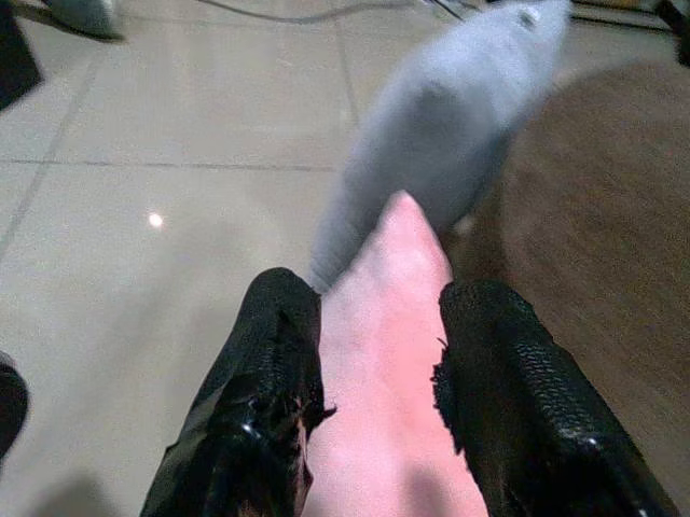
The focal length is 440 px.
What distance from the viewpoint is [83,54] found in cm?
96.0

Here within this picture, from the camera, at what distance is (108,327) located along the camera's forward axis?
0.582 m

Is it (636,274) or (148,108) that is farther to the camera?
(148,108)

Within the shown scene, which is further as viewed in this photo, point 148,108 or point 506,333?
point 148,108

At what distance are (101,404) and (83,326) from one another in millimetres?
117

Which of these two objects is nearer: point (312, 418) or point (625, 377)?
point (312, 418)

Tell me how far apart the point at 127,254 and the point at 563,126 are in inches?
24.02

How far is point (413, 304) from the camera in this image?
21.3cm

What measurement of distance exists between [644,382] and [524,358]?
0.140 metres

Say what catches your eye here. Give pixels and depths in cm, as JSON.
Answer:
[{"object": "grey pillow", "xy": [442, 129], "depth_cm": 34.0}]

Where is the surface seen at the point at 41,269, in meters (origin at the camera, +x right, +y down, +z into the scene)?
(-0.446, 0.020, 0.630)

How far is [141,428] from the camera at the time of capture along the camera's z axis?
51.0 centimetres

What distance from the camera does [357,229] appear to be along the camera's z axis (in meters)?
0.488

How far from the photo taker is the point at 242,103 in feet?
2.971

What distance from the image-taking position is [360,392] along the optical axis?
18.9 cm

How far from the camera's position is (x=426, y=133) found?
34.7 cm

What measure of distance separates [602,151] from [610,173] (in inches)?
0.97

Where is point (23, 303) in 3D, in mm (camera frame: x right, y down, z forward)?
(-445, 64, 594)
